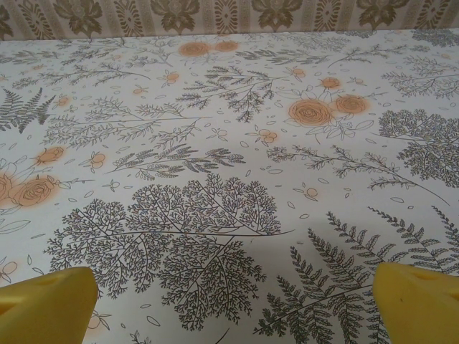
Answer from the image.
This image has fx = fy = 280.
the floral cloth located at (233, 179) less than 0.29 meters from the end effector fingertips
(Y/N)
Y.

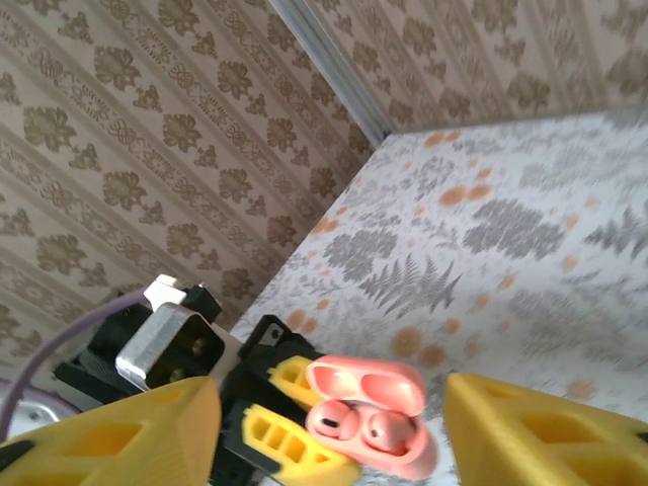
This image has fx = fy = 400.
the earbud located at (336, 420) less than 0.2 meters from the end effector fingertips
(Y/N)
Y.

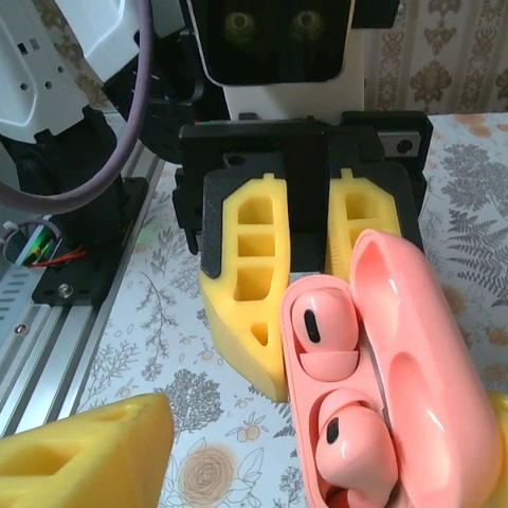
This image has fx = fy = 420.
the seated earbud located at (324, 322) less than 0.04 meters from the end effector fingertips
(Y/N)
Y.

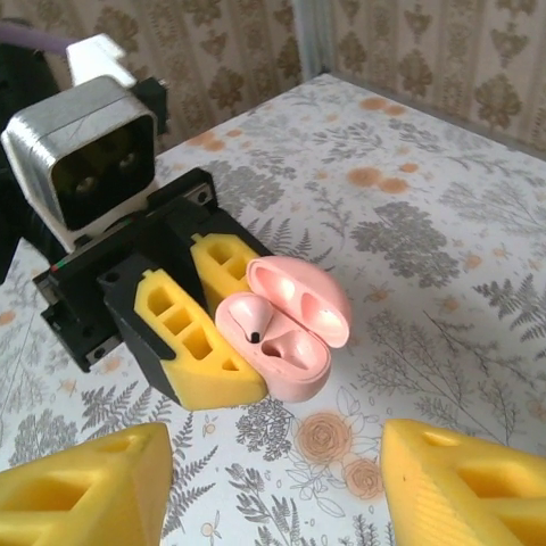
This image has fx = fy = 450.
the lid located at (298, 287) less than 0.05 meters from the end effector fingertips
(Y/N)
N.

